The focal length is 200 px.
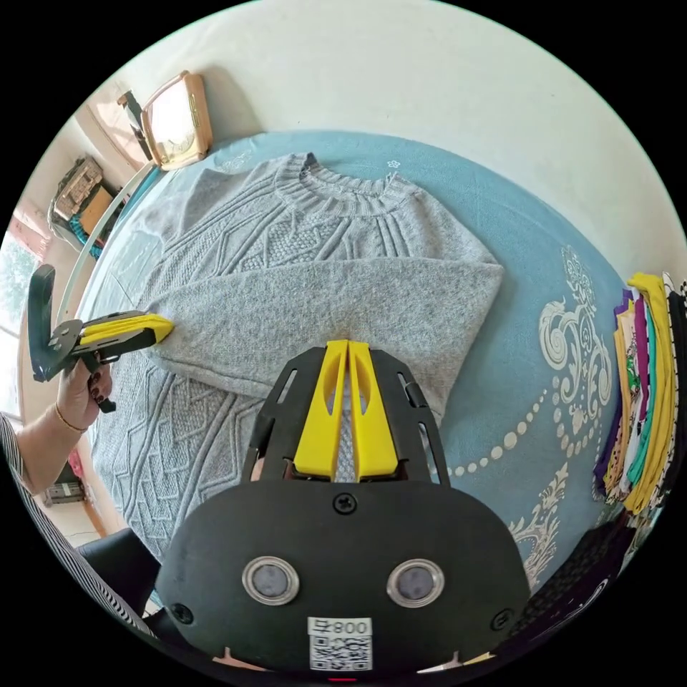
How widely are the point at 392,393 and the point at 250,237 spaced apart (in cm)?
24.0

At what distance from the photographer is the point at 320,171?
22.4 cm

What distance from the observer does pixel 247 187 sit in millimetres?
233

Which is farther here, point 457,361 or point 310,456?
point 457,361

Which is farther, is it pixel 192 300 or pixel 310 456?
pixel 192 300

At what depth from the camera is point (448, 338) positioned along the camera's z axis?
0.519ft

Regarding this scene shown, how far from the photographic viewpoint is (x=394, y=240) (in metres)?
0.187

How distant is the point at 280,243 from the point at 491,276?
229mm

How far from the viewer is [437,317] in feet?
0.538

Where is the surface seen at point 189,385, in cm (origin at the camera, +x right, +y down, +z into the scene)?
(-17.0, 4.1, 18.5)

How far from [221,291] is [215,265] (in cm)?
4.4

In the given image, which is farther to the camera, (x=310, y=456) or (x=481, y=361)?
(x=481, y=361)

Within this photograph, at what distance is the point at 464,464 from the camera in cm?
14.9

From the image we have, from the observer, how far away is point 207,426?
174 mm

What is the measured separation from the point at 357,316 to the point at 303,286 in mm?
62

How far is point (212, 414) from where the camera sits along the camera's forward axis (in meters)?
0.175

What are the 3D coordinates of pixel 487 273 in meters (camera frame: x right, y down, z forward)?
(0.147, -0.075, 0.164)

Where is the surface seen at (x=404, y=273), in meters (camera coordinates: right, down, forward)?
(0.059, -0.070, 0.176)

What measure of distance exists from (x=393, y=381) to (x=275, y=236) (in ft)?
0.688

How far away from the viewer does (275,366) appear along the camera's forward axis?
0.176m

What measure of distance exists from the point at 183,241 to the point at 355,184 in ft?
0.886
